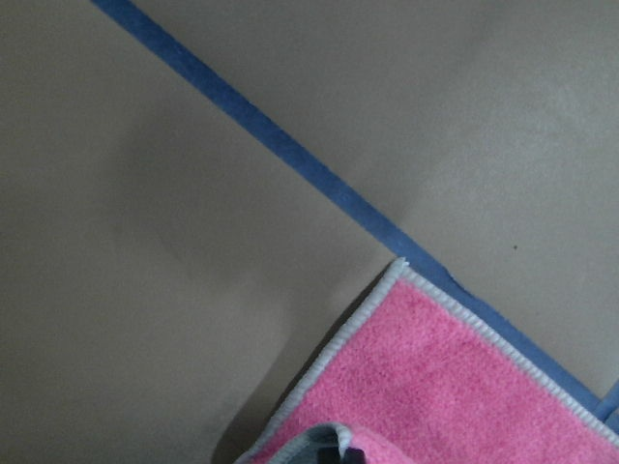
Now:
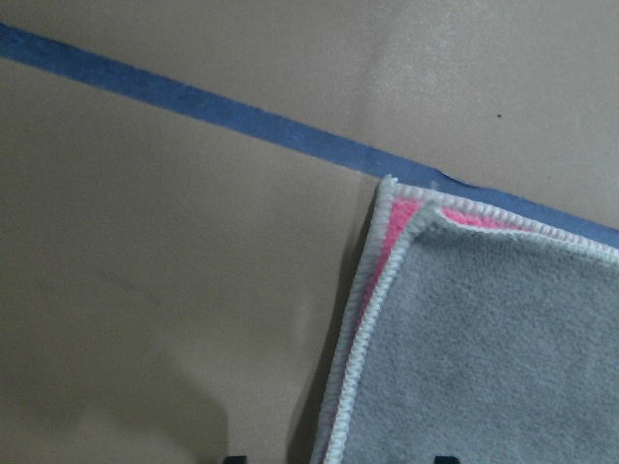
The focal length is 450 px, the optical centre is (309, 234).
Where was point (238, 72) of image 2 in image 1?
[322, 134]
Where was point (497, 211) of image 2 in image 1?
[479, 322]
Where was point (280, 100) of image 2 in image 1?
[344, 166]
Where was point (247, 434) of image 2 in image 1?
[210, 403]
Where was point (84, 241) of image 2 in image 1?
[160, 210]
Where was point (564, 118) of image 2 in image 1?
[571, 271]
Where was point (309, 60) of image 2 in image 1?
[380, 146]
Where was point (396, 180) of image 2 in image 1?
[407, 263]
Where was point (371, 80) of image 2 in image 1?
[422, 179]
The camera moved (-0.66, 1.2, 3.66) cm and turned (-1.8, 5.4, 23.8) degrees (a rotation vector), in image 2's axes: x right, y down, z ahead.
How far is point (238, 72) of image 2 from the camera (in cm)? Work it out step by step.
Match in image 1: (322, 134)
Lens distortion: small
With the camera's turn undone = (322, 134) rotated by (1.8, -5.4, -23.8) degrees = (236, 131)
Disparity in y = 131 − 72 = 59 px
Pixels from centre = 131 − 234 = -103 px
Depth = (focal length × move down − pixels from centre × move ahead) ÷ disparity = (450 × 1.2 − (-103) × 3.66) ÷ 59 = (540 − (-376.98)) ÷ 59 = 916.98 ÷ 59 = 15.5 cm
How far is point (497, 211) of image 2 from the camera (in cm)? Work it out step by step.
Match in image 1: (479, 322)
Lens distortion: small
With the camera's turn undone = (479, 322) rotated by (1.8, -5.4, -23.8) degrees = (450, 240)
Disparity in x = 450 − 497 = -47 px
Pixels from centre = 450 − 309 = 141 px
Depth = (focal length × move right − pixels from centre × move ahead) ÷ disparity = (450 × (-0.66) − 141 × 3.66) ÷ (-47) = (-297 − 516.06) ÷ (-47) = -813.06 ÷ (-47) = 17.3 cm
